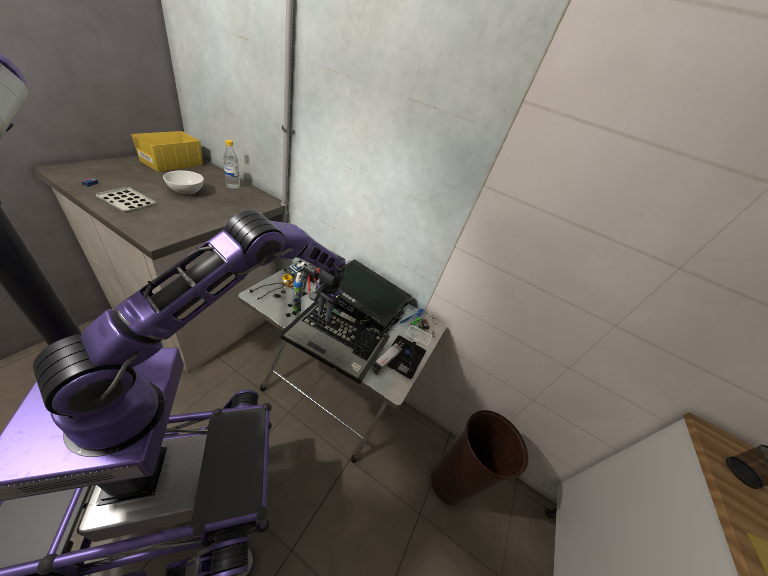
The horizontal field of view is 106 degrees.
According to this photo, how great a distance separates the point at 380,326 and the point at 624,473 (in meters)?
1.088

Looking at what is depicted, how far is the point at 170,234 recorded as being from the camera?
42.37 inches

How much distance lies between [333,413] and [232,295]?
845mm

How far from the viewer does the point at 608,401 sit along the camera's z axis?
1112 millimetres

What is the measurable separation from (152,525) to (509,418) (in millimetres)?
1381

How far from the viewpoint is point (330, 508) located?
1.277 meters

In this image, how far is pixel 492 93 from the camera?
0.845 m

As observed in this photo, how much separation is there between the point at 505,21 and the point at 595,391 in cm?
125.9

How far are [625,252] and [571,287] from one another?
18.0 centimetres

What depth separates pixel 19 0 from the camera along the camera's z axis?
97.8cm

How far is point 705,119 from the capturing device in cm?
67.2

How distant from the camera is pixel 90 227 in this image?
125.8cm

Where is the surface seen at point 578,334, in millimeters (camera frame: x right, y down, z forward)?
(704, 168, 1049)

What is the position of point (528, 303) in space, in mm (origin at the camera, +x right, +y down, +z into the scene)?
(542, 58, 1087)

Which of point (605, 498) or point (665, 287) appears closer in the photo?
point (665, 287)

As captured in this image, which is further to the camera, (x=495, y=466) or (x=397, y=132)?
(x=495, y=466)

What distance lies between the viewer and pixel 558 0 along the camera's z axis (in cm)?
69.8

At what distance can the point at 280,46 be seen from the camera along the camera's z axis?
43.20 inches

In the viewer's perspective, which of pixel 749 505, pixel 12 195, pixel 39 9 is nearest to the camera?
pixel 749 505

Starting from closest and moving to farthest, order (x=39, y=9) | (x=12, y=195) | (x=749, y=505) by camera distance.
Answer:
(x=749, y=505) < (x=39, y=9) < (x=12, y=195)

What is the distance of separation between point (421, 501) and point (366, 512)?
270mm

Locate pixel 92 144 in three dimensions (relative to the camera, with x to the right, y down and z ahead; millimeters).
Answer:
(-1316, -648, 1308)

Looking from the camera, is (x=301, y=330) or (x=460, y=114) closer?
(x=460, y=114)
